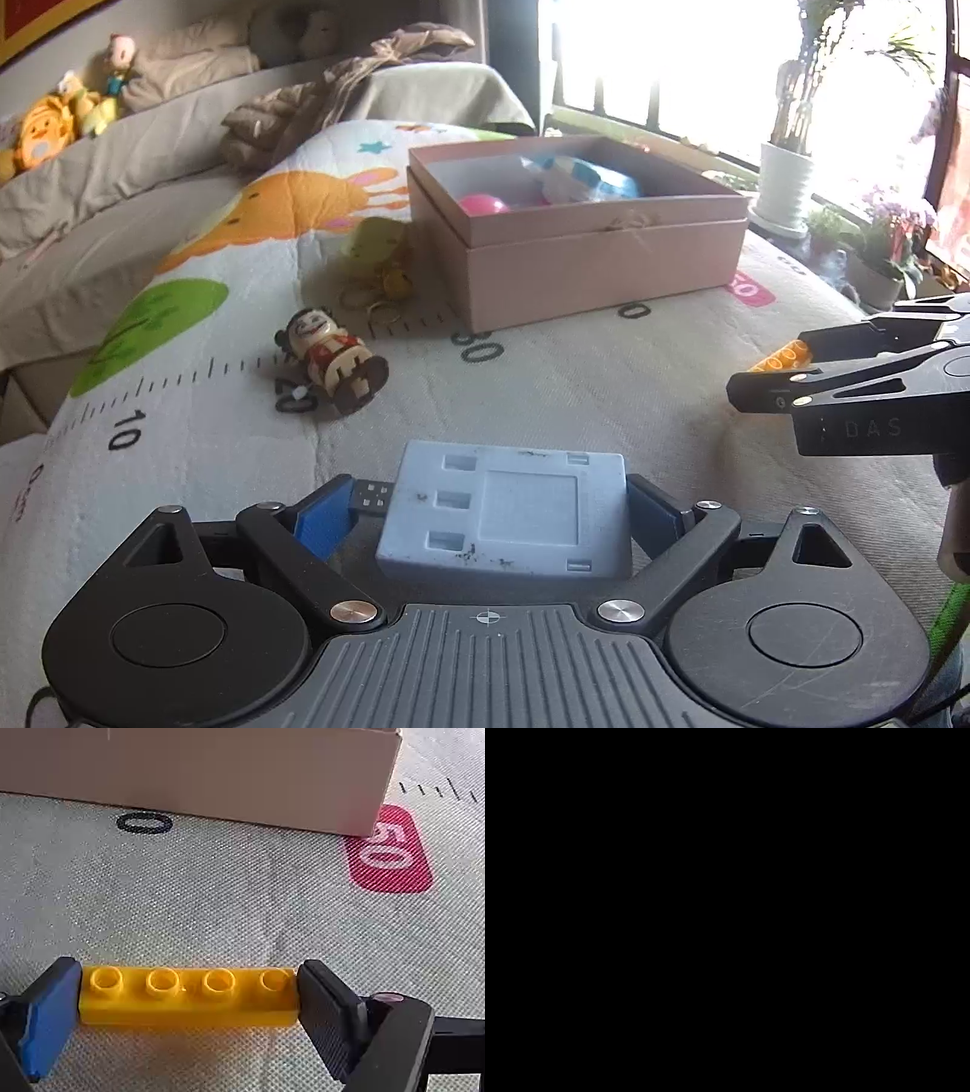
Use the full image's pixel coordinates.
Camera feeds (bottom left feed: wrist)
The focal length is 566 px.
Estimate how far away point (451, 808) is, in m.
0.254
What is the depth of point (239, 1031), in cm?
16.2
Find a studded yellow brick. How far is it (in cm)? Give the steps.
Location: (187, 994)
Edge pixels: (188, 1031), (189, 968)
Size in the image = √((189 - 188)² + (1031 - 968)²) = 63 px
Actual size ≈ 1.5 cm
Depth = focal length × actual size / size in the image = 566 × 1.5 / 63 = 13.5 cm
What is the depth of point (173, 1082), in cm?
14.8
